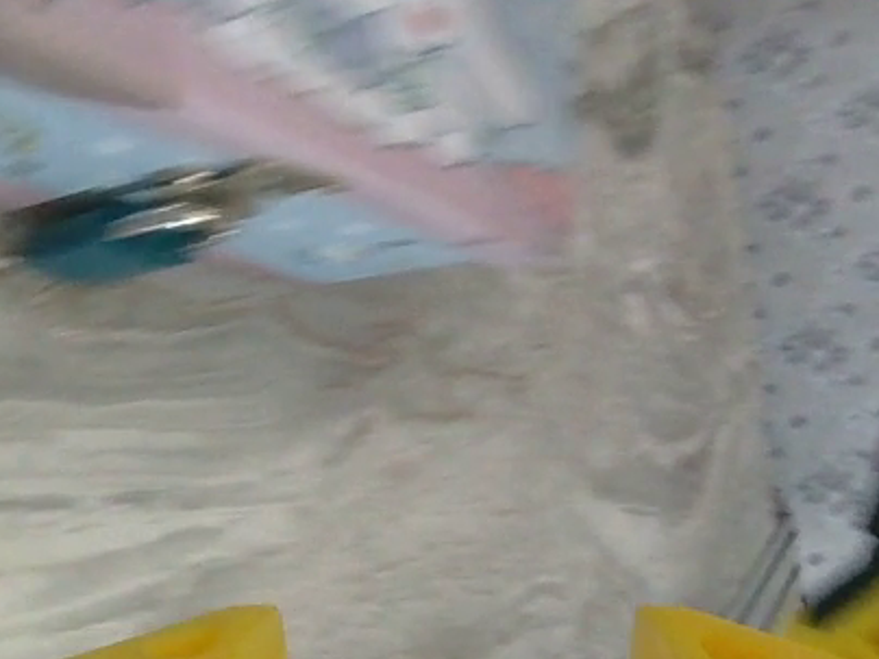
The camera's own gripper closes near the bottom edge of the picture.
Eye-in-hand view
The tin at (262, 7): left or right of the hand? Left, I think.
Say how the jaws should travel, in their own frame, to arrive at the padlock. Looks like 6.1 cm left, 2.2 cm up and 8.2 cm forward.
Tool tip moves 10 cm along its heading. Still short of the tin afterwards? No.
In the camera's picture, would you move the gripper up or down to point at the tin? Should be up.
